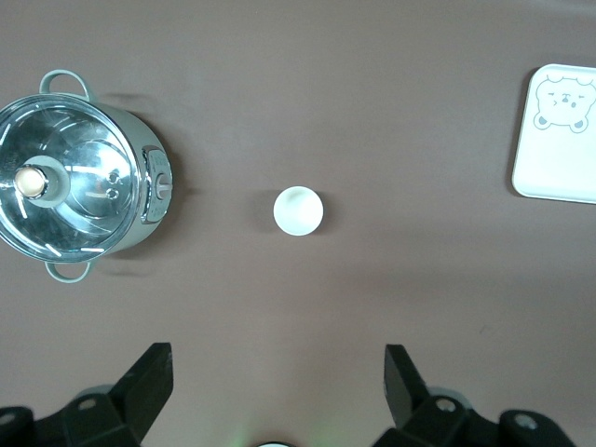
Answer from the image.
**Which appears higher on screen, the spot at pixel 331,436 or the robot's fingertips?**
the robot's fingertips

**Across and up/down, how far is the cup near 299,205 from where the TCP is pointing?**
right: 0.7 centimetres / up: 6.1 centimetres

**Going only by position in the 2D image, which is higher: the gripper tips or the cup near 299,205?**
the cup near 299,205

